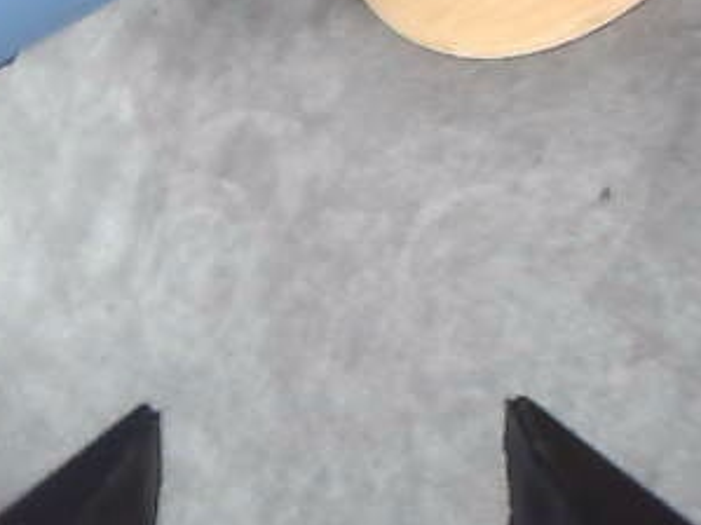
How far away does the surface at (388, 179) sit from the point where this was shot? No need to be exact. Reply in plain English.
The camera is separated from the surface at (388, 179) by 13in.
Need to know how much deeper the surface at (137, 383) is than the surface at (355, 266). No need to be exact. Reply in plain English.
Measured from the camera, the surface at (137, 383) sits behind the surface at (355, 266) by 2in.
distance camera the surface at (244, 498)
No need to be exact. Reply in plain English.
As far as I can tell, the surface at (244, 498) is 14in from the camera.
please estimate depth for the surface at (296, 434)
No need to be exact. Reply in plain English.
The distance from the camera to the surface at (296, 434) is 14in.
